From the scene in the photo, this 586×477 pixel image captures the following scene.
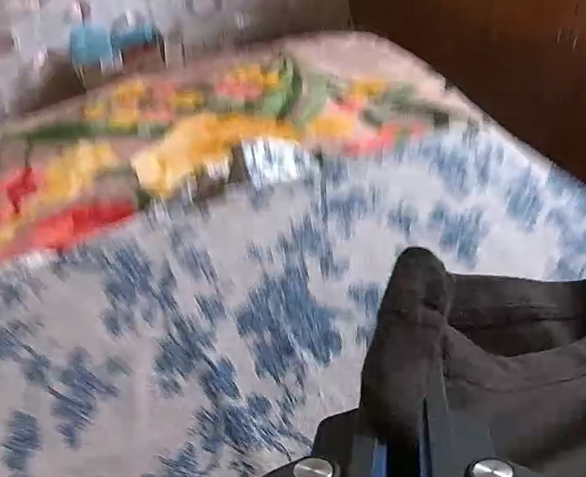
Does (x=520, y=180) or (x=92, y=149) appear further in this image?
(x=92, y=149)

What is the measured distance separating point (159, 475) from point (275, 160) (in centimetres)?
52.1

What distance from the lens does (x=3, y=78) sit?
146.8cm

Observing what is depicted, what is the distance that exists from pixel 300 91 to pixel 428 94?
267 millimetres

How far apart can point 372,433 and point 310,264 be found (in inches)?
7.14

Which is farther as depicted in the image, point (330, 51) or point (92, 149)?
point (330, 51)

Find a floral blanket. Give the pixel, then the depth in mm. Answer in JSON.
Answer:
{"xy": [97, 168], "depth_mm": 846}

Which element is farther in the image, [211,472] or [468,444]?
[211,472]

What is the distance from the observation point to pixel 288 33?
1835 millimetres

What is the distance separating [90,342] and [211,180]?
1.761 feet

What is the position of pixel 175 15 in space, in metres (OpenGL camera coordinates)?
(-0.461, 0.797, -1.639)

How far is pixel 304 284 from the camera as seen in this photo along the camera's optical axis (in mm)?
258

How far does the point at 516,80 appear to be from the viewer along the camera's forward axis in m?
1.312

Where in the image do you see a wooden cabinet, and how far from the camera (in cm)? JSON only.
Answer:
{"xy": [576, 56], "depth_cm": 108.4}

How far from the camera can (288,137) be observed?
0.876m

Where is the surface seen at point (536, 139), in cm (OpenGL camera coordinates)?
(71.3, 30.6, -132.0)

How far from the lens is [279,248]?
0.280 m

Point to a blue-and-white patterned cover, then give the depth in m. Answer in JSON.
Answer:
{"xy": [97, 359], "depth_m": 0.232}

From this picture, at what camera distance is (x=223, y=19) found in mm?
1708

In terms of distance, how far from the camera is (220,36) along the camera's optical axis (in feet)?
5.694
